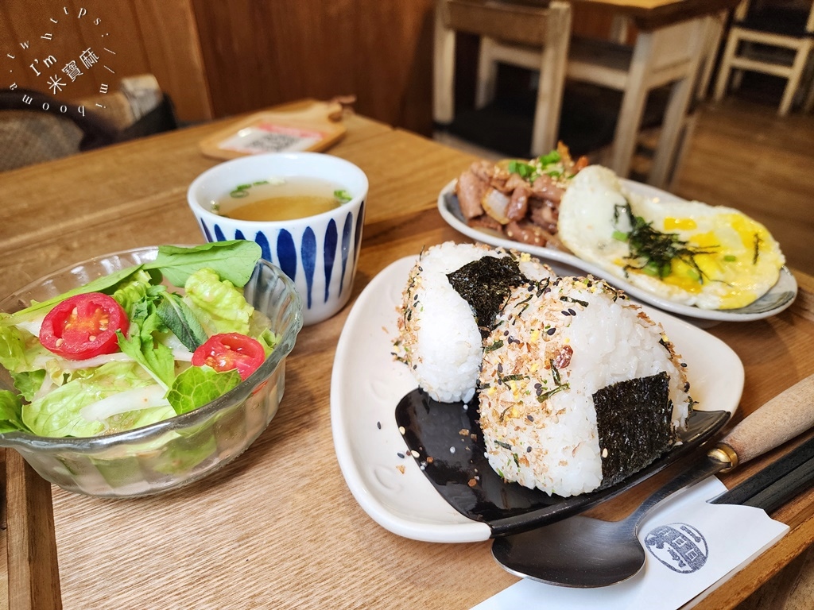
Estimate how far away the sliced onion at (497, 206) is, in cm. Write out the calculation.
Edge pixels: (495, 189), (496, 221)
Real size ≈ 2.2 cm
Size in pixels = √((496 − 495)² + (221 − 189)²) = 32 px
Focal length ≈ 570 px
Depth = focal length × real size / size in pixels = 570 × 2.2 / 32 = 39.2 cm
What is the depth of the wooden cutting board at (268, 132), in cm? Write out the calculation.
Edge pixels: (201, 149), (343, 122)
Real size ≈ 13.2 cm
Size in pixels = √((343 − 201)² + (149 − 122)²) = 145 px
Depth = focal length × real size / size in pixels = 570 × 13.2 / 145 = 51.9 cm
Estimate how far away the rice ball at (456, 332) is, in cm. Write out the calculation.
Edge pixels: (528, 256), (432, 399)
Real size ≈ 7.6 cm
Size in pixels = √((528 − 432)² + (399 − 256)²) = 172 px
Depth = focal length × real size / size in pixels = 570 × 7.6 / 172 = 25.2 cm
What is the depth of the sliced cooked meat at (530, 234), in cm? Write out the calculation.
Edge pixels: (505, 227), (551, 236)
Real size ≈ 3.1 cm
Size in pixels = √((551 − 505)² + (236 − 227)²) = 47 px
Depth = focal length × real size / size in pixels = 570 × 3.1 / 47 = 37.6 cm
